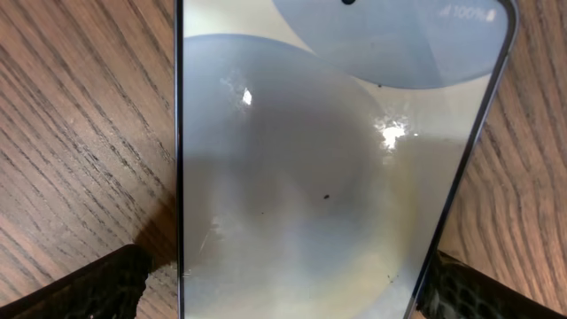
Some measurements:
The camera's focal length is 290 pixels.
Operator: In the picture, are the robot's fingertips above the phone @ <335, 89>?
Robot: No
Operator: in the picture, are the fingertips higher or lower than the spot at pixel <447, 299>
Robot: Higher
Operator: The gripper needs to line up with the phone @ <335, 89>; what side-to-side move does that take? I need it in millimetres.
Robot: 15 millimetres right
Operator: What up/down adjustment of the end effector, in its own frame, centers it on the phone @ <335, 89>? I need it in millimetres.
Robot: 55 millimetres up
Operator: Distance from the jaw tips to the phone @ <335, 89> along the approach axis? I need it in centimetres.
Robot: Around 0.7 centimetres
